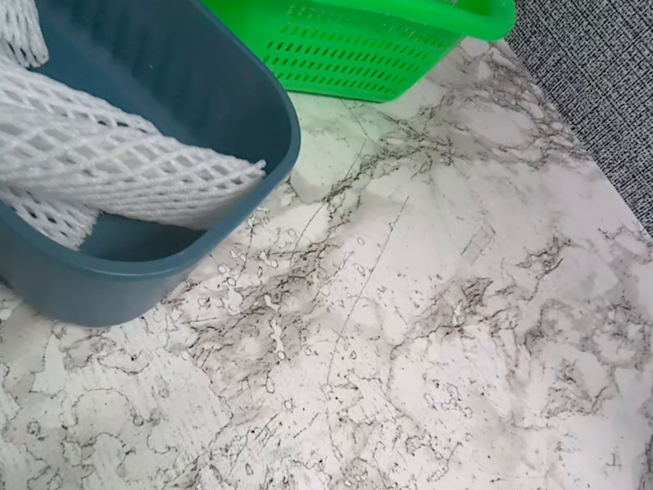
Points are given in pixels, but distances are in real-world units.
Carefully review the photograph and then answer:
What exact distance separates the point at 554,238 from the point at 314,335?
11.16 inches

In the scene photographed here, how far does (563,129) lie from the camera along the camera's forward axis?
0.613 m

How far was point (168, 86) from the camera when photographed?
0.947 ft

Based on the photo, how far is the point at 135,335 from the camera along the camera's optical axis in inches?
9.02

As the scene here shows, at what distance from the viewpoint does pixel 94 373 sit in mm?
209

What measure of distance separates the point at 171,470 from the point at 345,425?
9.7 centimetres

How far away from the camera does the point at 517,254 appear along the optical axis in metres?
0.440

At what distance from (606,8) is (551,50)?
0.196 feet

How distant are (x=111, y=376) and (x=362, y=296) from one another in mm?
160

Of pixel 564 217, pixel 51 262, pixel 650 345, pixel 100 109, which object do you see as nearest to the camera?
pixel 51 262

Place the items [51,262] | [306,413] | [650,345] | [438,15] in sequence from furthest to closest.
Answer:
[650,345], [438,15], [306,413], [51,262]

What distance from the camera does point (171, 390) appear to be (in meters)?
0.224

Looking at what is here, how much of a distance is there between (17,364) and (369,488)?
6.83 inches

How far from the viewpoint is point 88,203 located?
21.4 cm

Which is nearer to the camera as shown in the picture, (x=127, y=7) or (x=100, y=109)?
(x=100, y=109)

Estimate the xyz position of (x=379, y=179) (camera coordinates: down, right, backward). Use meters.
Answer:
(-0.041, 0.036, -0.396)

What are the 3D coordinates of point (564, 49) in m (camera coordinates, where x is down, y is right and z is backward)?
(-0.200, 0.263, -0.680)

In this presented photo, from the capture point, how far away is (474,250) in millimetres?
411

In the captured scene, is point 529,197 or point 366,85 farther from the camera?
point 529,197

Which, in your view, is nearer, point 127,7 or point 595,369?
point 127,7

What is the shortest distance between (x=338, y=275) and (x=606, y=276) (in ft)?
0.965

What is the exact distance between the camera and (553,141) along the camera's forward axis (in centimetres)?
58.5

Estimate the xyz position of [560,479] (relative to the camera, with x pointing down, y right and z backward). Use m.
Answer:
(0.139, 0.145, -0.330)
